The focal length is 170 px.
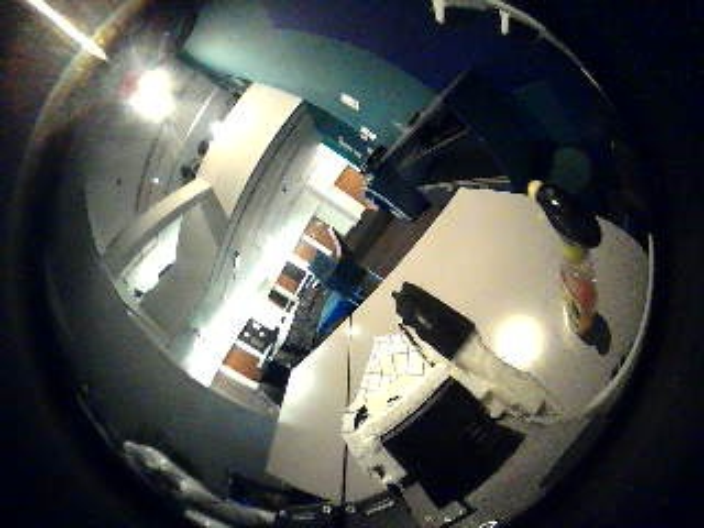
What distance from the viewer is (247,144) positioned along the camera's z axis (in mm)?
2832

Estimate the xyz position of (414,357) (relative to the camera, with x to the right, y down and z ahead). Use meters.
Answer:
(0.162, 0.242, 0.363)

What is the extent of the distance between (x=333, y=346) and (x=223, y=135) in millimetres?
4972

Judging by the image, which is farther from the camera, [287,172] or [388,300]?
[287,172]

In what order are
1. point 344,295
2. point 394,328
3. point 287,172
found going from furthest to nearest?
point 287,172 → point 344,295 → point 394,328

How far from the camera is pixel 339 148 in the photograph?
15.724ft

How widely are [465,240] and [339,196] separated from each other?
22.232ft

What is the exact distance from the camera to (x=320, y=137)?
4.57 metres

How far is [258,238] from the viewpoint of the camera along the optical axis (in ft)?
16.55

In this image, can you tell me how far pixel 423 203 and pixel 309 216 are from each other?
525.9 centimetres

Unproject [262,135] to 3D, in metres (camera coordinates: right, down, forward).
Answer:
(-1.889, -2.741, 2.806)

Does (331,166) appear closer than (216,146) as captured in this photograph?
No

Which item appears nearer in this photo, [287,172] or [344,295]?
[344,295]

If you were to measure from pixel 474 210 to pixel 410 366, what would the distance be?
21.12 inches

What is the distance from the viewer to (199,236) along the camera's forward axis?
3.22 meters

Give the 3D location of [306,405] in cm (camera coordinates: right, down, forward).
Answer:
(-21.8, 74.2, 66.0)

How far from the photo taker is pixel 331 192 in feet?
21.69

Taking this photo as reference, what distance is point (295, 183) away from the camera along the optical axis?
5227 mm

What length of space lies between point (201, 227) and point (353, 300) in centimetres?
406.7

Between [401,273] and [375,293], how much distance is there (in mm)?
188

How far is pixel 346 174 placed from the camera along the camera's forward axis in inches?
252.57

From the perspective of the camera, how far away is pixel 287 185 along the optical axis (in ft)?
15.78

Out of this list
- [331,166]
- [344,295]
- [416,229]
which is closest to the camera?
[344,295]
